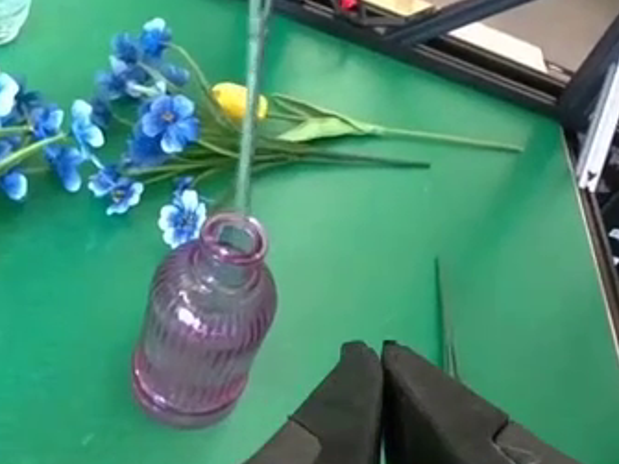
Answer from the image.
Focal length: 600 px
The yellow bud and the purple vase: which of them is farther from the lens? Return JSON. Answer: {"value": "yellow bud"}
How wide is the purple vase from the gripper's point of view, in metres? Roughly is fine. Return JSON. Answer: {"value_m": 0.06}
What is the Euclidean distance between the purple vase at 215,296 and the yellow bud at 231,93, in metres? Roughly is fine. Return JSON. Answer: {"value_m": 0.26}
